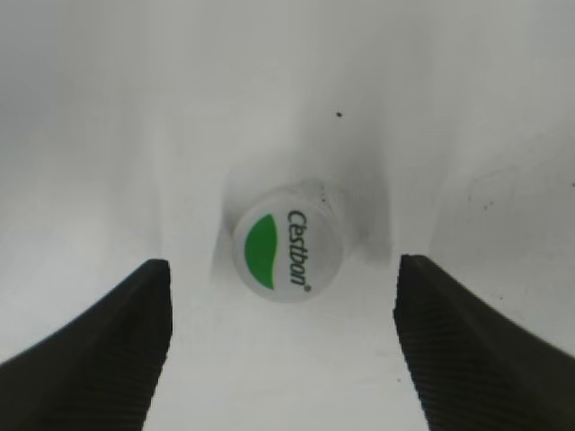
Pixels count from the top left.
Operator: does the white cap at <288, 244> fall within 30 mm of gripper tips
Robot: yes
